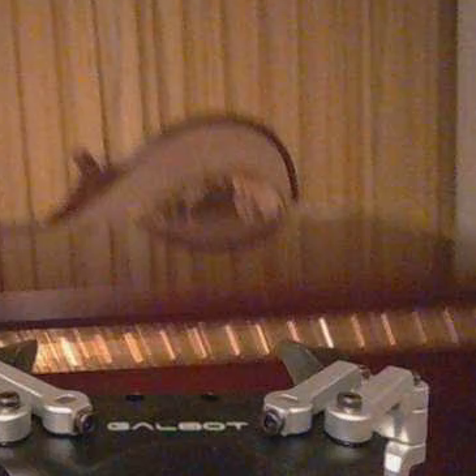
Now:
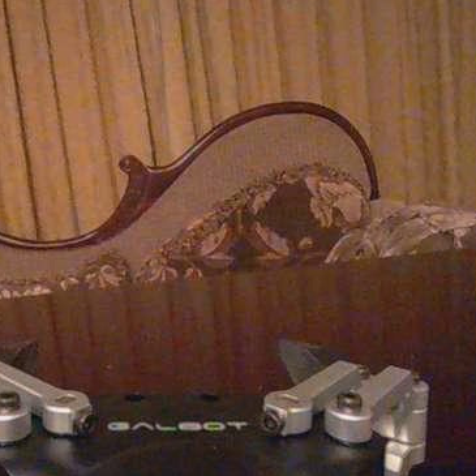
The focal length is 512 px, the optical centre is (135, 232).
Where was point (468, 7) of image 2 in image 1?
[390, 46]
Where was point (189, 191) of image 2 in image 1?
[135, 187]
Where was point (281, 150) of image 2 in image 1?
[217, 156]
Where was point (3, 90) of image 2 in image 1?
out of view
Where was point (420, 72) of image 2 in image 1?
[347, 99]
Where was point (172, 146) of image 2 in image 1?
[125, 148]
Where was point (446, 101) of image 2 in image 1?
[368, 126]
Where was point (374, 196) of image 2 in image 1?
[295, 202]
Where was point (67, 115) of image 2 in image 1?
[29, 111]
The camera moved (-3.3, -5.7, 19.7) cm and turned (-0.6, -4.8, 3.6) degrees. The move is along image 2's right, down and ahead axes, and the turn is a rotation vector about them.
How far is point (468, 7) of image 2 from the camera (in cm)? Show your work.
Same point in image 1: (390, 46)
Lens distortion: too large to triangulate
Depth by eye ≈ 210.8 cm
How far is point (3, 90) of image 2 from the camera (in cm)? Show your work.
Same point in image 1: out of view, so can't triangulate
Depth by eye ≈ 225.5 cm
